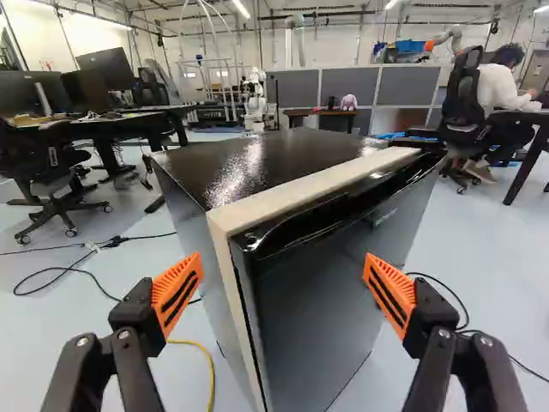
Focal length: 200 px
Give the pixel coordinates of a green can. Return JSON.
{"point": null}
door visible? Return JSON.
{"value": true}
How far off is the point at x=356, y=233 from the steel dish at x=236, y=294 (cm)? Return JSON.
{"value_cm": null}
